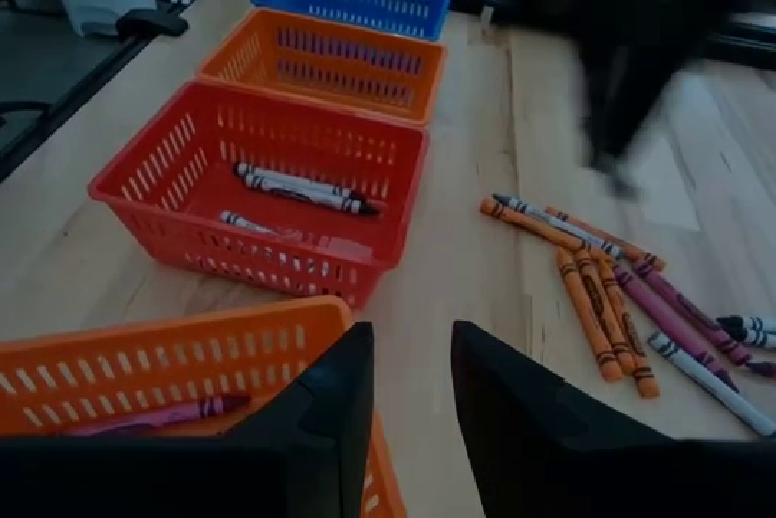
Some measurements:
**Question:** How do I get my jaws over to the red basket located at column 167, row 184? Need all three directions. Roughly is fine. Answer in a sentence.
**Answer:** Move 126 mm to the left, 2 mm up and 175 mm forward.

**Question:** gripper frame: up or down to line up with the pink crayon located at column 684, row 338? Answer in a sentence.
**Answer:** To aim directly at the pink crayon located at column 684, row 338, the end effector must shift, in its own frame, down.

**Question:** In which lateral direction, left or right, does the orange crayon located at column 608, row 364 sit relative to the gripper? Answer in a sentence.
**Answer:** That's right.

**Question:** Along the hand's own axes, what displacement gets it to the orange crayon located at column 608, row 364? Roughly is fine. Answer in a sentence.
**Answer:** The hand-frame displacement from the fingertips to the orange crayon located at column 608, row 364 is 118 mm to the right, 83 mm down and 117 mm forward.

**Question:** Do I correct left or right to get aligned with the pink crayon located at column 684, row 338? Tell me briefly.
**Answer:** Should be right.

